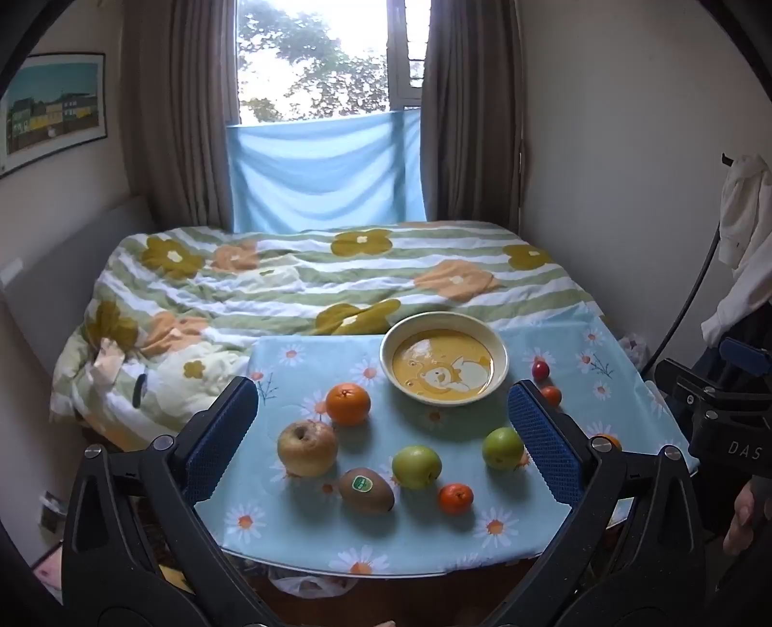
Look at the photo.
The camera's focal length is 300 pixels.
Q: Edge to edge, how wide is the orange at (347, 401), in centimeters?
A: 5.8
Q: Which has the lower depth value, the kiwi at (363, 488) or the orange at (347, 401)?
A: kiwi
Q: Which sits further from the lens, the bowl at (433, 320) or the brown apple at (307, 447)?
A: bowl
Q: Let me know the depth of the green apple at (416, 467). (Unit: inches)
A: 10.9
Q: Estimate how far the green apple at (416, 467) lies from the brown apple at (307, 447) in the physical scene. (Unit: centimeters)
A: 12.0
